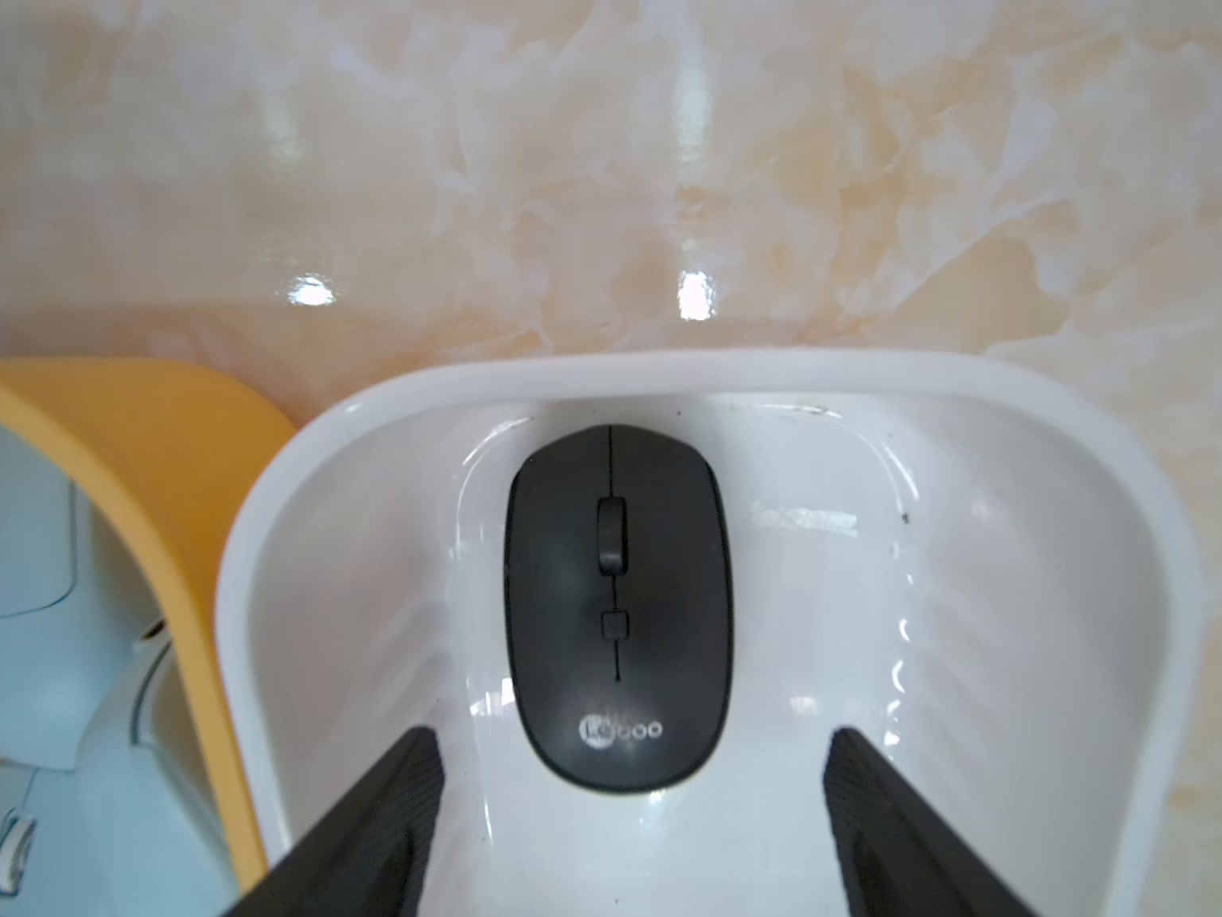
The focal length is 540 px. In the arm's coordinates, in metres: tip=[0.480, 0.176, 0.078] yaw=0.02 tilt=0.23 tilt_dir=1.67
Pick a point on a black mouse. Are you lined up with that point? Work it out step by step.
Black mouse: pixel (616, 606)
Where the gripper would land: (639, 655)
Error right in the picture ≈ -0.006 m
Error up in the picture ≈ 0.011 m
Picture right, in the arm's axes = (cos(yaw), sin(yaw)) = (cos(0.02), sin(0.02)) = (1.000, 0.020)
Picture up, in the arm's axes = (-sin(yaw), cos(yaw)) = (-0.020, 1.000)
Move = error right × picture right + error up × picture up = -0.006 × (1.000, 0.020) + 0.011 × (-0.020, 1.000) = (-0.006, 0.011) m
Goal = tip + move = (0.480, 0.176) + (-0.006, 0.011) = (0.474, 0.187) m
Length of the move = √((-0.006)² + 0.011²) = 0.013 m
Lined up (within 0.02 m)? 0.013 < 0.02, so yes
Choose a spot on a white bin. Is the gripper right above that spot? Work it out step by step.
White bin: pixel (712, 371)
Where the gripper would land: (639, 655)
Error right in the picture ≈ 0.010 m
Error up in the picture ≈ 0.066 m
Picture right, in the arm's axes = (cos(yaw), sin(yaw)) = (cos(0.02), sin(0.02)) = (1.000, 0.020)
Picture up, in the arm's axes = (-sin(yaw), cos(yaw)) = (-0.020, 1.000)
Move = error right × picture right + error up × picture up = 0.010 × (1.000, 0.020) + 0.066 × (-0.020, 1.000) = (0.009, 0.066) m
Goal = tip + move = (0.480, 0.176) + (0.009, 0.066) = (0.489, 0.242) m
Length of the move = √(0.009² + 0.066²) = 0.067 m
Lined up (within 0.02 m)? 0.067 ≥ 0.02, so no
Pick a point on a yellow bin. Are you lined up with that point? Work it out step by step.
Yellow bin: pixel (133, 431)
Where the gripper would land: (639, 655)
Error right in the picture ≈ -0.091 m
Error up in the picture ≈ 0.054 m
Picture right, in the arm's axes = (cos(yaw), sin(yaw)) = (cos(0.02), sin(0.02)) = (1.000, 0.020)
Picture up, in the arm's axes = (-sin(yaw), cos(yaw)) = (-0.020, 1.000)
Move = error right × picture right + error up × picture up = -0.091 × (1.000, 0.020) + 0.054 × (-0.020, 1.000) = (-0.092, 0.052) m
Goal = tip + move = (0.480, 0.176) + (-0.092, 0.052) = (0.388, 0.228) m
Length of the move = √((-0.092)² + 0.052²) = 0.106 m
Lined up (within 0.02 m)? 0.106 ≥ 0.02, so no
